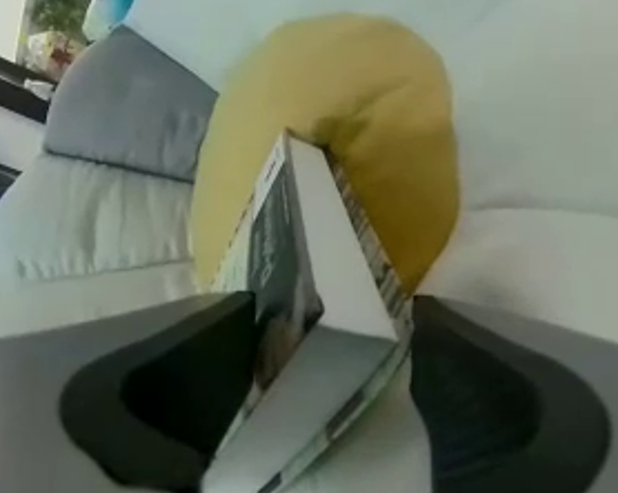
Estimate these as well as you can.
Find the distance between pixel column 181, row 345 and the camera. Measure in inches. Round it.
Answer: Approx. 3 inches.
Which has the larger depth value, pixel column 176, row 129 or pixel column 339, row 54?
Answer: Pixel column 176, row 129.
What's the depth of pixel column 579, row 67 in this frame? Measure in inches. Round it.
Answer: Approx. 5 inches.
